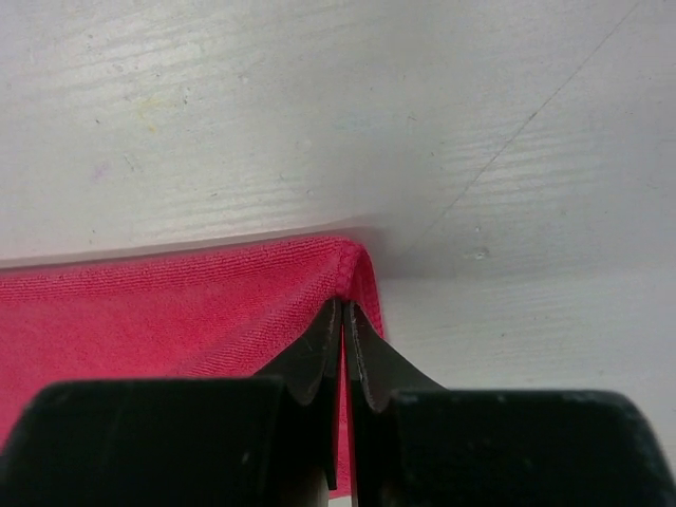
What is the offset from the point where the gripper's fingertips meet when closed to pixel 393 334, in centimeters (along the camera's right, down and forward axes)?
(2.1, 1.3, 2.6)

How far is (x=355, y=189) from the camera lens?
0.146m

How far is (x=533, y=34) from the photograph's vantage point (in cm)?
11.6

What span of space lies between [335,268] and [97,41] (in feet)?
0.358

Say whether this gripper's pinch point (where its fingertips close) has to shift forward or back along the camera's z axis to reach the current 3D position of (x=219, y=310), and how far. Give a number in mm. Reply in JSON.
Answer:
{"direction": "forward", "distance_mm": 27}

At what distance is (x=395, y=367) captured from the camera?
0.289 ft

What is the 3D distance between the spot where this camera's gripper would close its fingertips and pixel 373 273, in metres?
0.021

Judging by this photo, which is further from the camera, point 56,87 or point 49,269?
point 49,269

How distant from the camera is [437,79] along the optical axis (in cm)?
12.6

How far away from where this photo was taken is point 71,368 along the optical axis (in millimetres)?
206

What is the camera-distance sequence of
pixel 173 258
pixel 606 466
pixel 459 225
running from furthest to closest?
pixel 173 258 > pixel 459 225 > pixel 606 466

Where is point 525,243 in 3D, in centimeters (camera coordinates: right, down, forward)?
(6.4, -0.6, 14.8)

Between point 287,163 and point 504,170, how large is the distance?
0.240 feet

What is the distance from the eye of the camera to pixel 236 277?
6.56 inches

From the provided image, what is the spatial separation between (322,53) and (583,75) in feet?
0.253

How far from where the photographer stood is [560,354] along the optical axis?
16.9 centimetres

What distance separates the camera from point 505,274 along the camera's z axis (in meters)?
0.155

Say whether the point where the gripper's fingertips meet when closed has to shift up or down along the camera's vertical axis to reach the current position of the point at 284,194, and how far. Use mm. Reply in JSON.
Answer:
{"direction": "up", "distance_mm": 42}

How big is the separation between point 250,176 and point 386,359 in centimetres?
8.8

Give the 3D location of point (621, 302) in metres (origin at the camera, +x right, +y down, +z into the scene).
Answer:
(0.103, 0.016, 0.154)

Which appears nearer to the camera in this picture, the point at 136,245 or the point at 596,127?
the point at 596,127

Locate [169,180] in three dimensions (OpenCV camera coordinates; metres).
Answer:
(-0.066, -0.030, 0.154)

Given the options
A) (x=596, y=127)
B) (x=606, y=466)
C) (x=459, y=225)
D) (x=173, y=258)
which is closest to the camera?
(x=606, y=466)

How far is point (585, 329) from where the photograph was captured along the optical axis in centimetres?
16.2

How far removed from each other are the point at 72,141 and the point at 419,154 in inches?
4.99

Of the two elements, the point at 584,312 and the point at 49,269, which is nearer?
the point at 584,312
